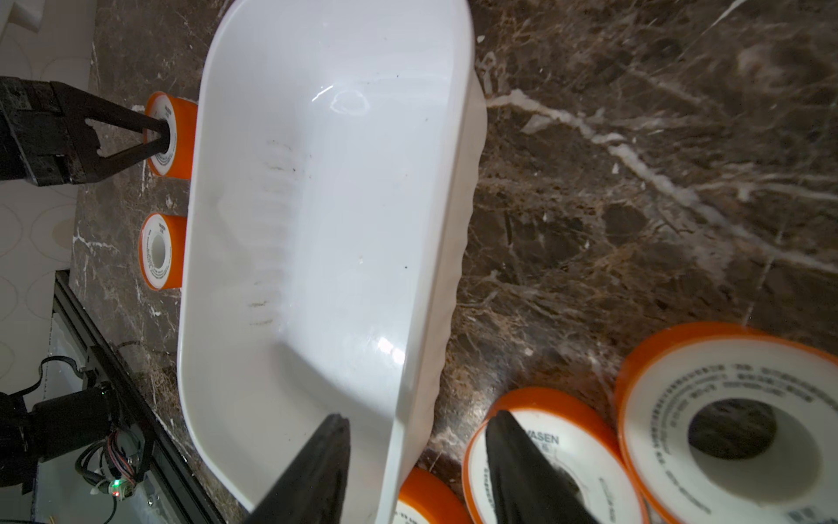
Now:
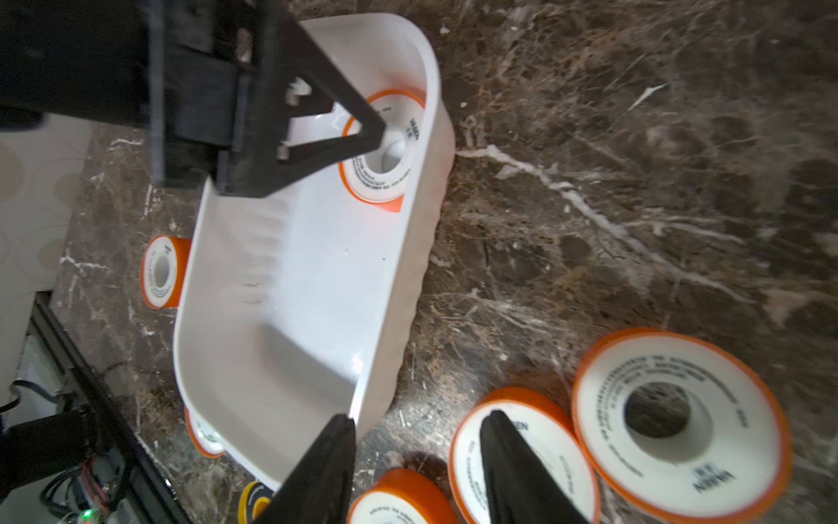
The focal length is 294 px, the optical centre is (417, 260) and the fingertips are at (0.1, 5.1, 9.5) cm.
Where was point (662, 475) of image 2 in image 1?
[739, 515]
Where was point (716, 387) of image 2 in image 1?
[831, 410]
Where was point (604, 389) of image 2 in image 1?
[662, 403]
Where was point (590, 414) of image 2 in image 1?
[642, 432]
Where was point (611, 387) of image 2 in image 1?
[672, 400]
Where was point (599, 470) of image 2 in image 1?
[650, 499]
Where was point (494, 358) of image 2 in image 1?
[516, 352]
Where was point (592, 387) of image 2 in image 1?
[646, 399]
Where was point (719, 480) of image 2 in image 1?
out of view
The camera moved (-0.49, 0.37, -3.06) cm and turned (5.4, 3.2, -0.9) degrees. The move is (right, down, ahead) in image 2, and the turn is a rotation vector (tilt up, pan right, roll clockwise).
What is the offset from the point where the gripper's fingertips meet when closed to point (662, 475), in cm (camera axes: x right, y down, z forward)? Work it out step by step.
Same point in image 1: (739, 515)
Lens distortion: small
Without the rotation = (739, 515) rotated by (-5.4, -3.2, 0.9) degrees = (727, 555)
Shift in y = 555 − 475 = 80 px
Pixels from centre = 555 − 260 = 295 px
Depth = (focal length × move down − pixels from centre × move ahead) ÷ shift = (294 × 0.37 − 295 × (-3.06)) ÷ 80 = (108.78 − (-902.7)) ÷ 80 = 1011.48 ÷ 80 = 12.6 cm
Right of the camera ≈ 10.6 cm
Down from the camera ≈ 8.6 cm
From the fingertips = (right, down, depth) − fingertips = (10.6, 8.6, 12.6) − (0.1, 5.1, 9.5) = (10.5, 3.5, 3.1) cm
Between the fingers? no
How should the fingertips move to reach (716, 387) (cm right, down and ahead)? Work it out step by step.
Same point in image 1: (831, 410)
Lens distortion: small
Without the rotation = (831, 410) rotated by (-5.4, -3.2, 0.9) degrees = (803, 440)
Shift in x = 803 − 716 = 87 px
Pixels from centre = 803 − 417 = 386 px
Depth = (focal length × move right − pixels from centre × move ahead) ÷ shift = (294 × (-0.49) − 386 × (-3.06)) ÷ 87 = (-144.06 − (-1181.16)) ÷ 87 = 1037.1 ÷ 87 = 11.9 cm
Right of the camera ≈ 12.2 cm
Down from the camera ≈ 4.9 cm
From the fingertips = (right, down, depth) − fingertips = (12.2, 4.9, 11.9) − (0.1, 5.1, 9.5) = (12.1, -0.2, 2.4) cm
Between the fingers? no
